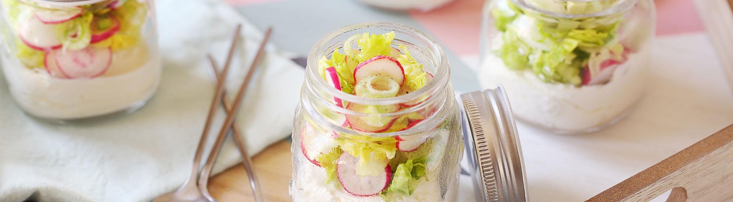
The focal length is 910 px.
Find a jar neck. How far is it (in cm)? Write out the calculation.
Pixel: (406, 103)
Opposite edges: (302, 90), (449, 80)
Span in the image = √((449 - 302)² + (90 - 80)²) = 147 px
True span ≈ 6.7 cm
Depth = focal length × true span / span in the image = 910 × 6.7 / 147 = 41.5 cm
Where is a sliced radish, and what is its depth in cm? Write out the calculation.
Pixel: (83, 61)
Opposite edges: (56, 64), (111, 60)
Span in the image = √((111 - 56)² + (64 - 60)²) = 55 px
True span ≈ 3.1 cm
Depth = focal length × true span / span in the image = 910 × 3.1 / 55 = 51.3 cm
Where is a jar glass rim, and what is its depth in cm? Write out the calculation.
Pixel: (351, 98)
Opposite edges: (307, 66), (448, 64)
Span in the image = √((448 - 307)² + (66 - 64)²) = 141 px
True span ≈ 6.3 cm
Depth = focal length × true span / span in the image = 910 × 6.3 / 141 = 40.7 cm
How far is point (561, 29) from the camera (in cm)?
48.8
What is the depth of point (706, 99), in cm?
57.3
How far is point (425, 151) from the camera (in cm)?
41.5
